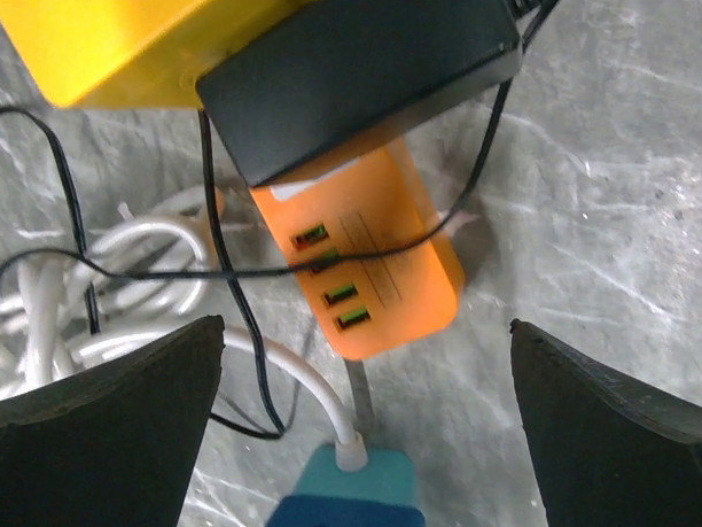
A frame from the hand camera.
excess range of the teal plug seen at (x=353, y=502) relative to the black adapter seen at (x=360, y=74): 82 mm
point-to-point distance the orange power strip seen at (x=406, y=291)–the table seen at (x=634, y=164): 89 mm
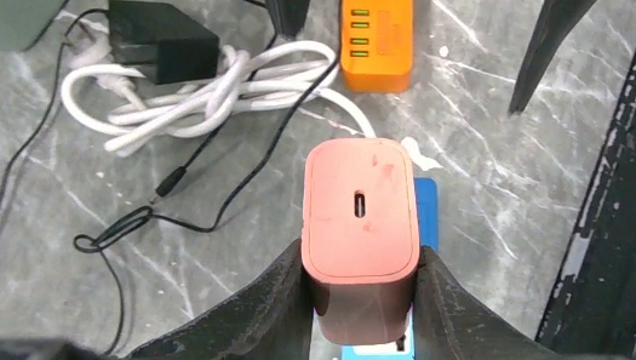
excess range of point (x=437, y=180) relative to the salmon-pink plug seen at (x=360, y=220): 239 mm
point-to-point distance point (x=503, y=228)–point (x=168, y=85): 264 mm
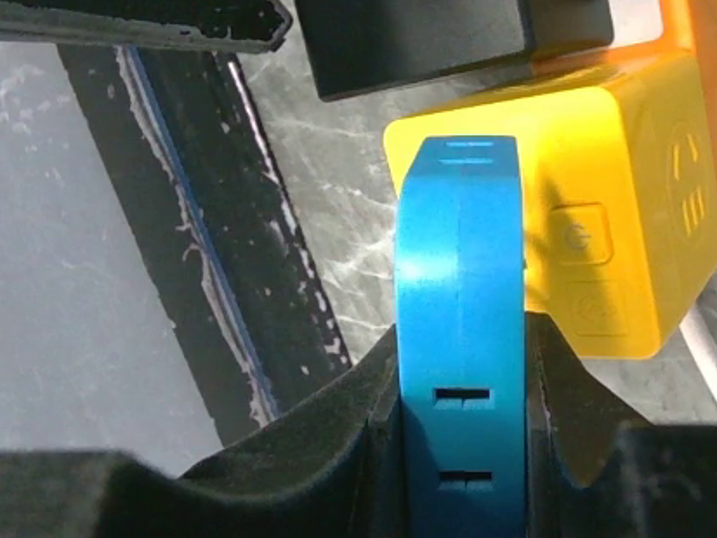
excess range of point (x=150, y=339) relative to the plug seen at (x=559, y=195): 297 mm
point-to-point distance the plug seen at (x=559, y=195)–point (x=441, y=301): 67 mm
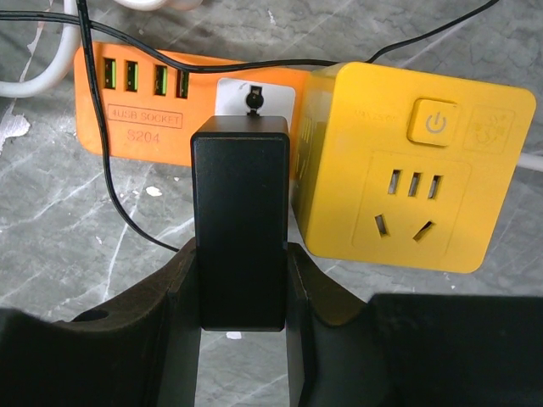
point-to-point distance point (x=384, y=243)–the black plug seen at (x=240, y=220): 46 mm
